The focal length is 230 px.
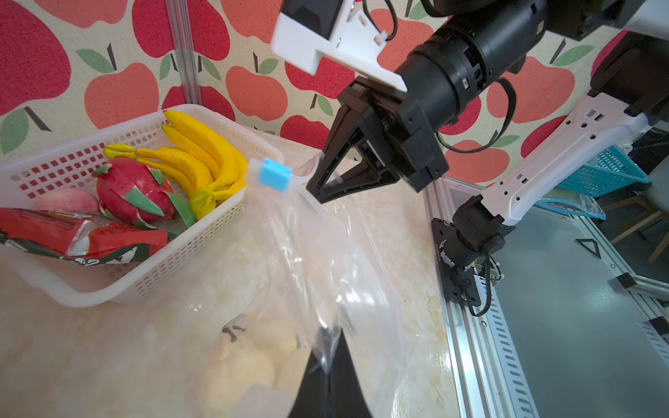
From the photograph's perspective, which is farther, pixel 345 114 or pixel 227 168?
pixel 227 168

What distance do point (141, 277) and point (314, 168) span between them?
0.237 metres

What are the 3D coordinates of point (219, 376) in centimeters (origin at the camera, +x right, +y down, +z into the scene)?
(-14.1, 20.5, 29.9)

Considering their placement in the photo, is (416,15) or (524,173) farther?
(416,15)

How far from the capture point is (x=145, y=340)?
0.308 meters

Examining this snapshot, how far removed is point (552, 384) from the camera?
1.274 ft

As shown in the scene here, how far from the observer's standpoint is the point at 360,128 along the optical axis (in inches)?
6.37

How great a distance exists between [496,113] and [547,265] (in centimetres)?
37.9

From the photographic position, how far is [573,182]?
2.359ft

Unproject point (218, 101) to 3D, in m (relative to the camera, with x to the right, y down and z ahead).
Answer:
(-0.348, -0.300, 0.731)

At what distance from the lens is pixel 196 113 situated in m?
0.493

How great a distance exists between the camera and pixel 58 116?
0.412 meters

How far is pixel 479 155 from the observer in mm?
691

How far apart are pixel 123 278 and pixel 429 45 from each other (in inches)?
14.01

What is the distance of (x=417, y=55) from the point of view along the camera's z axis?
166 mm

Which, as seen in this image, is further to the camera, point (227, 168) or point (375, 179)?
point (227, 168)

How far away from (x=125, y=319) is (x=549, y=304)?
771 millimetres

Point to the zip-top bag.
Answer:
(307, 253)
